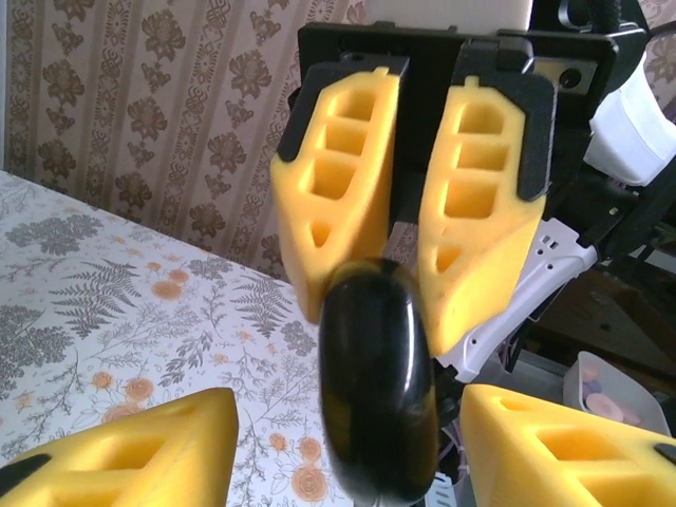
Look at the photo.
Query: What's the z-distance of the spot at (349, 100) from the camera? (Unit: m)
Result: 0.108 m.
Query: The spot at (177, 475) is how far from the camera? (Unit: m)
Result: 0.063 m.
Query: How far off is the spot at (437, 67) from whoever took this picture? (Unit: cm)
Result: 12.2 cm.
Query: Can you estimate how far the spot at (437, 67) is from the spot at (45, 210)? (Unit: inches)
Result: 27.7 in.
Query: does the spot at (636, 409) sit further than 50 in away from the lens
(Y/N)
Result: N.
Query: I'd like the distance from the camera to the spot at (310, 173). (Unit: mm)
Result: 98 mm.
